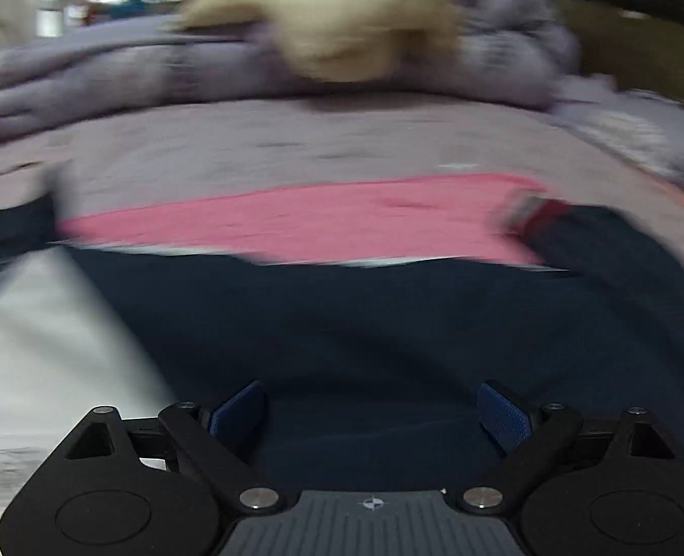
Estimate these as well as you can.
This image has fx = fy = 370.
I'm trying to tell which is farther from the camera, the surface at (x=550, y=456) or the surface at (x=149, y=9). Of the surface at (x=550, y=456) and the surface at (x=149, y=9), the one with the larger depth is the surface at (x=149, y=9).
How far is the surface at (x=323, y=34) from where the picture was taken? From where the picture was taken, the surface at (x=323, y=34) is about 48.8cm away.
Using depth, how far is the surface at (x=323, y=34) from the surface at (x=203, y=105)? A string stretched from the surface at (x=323, y=34) to the surface at (x=203, y=105) would measure 25.9cm.
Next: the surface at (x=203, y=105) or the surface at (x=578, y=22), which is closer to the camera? Of the surface at (x=203, y=105) and the surface at (x=578, y=22), the lower depth value goes to the surface at (x=203, y=105).
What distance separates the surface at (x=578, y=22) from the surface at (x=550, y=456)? Taking depth into account, the surface at (x=578, y=22) and the surface at (x=550, y=456) are 121.4cm apart.
